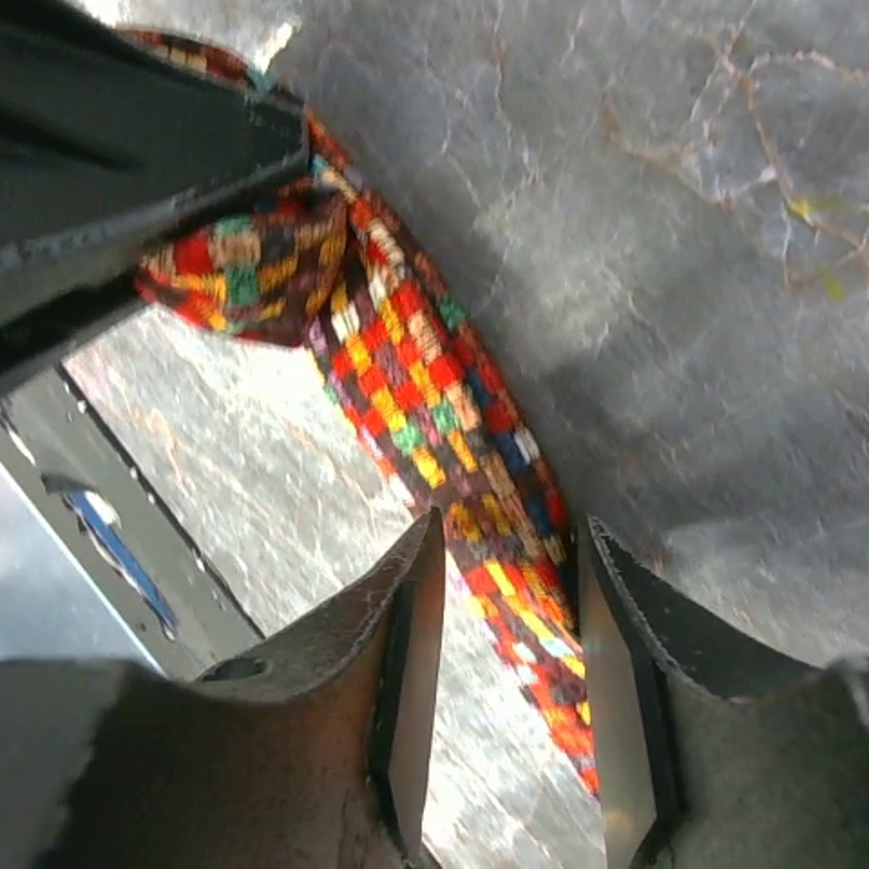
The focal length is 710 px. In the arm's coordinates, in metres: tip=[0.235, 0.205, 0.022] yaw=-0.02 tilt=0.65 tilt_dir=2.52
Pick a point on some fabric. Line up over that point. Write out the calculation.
Fabric: at (319, 270)
Spot straight below the gripper: (510, 534)
Error right in the image: about -0.041 m
Error up in the image: about 0.051 m
Image right, in the arm's axes = (cos(yaw), sin(yaw)) = (cos(-0.02), sin(-0.02)) = (1.000, -0.020)
Image up, in the arm's axes = (-sin(yaw), cos(yaw)) = (0.020, 1.000)
Move = error right * image right + error up * image up = -0.041 * (1.000, -0.020) + 0.051 * (0.020, 1.000) = (-0.040, 0.052) m
Goal = tip + move = (0.235, 0.205) + (-0.040, 0.052) = (0.195, 0.257) m
Length of the move = sqrt((-0.040)^2 + 0.052^2) = 0.066 m
Lined up to begin with (within 0.02 m)? 0.066 >= 0.02, so no
